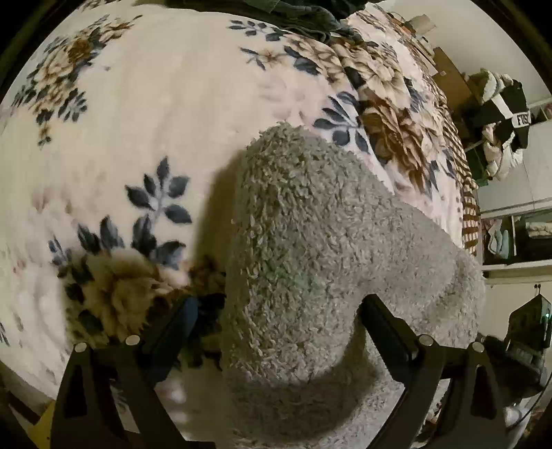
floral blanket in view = Yes
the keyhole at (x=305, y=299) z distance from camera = No keyhole in view
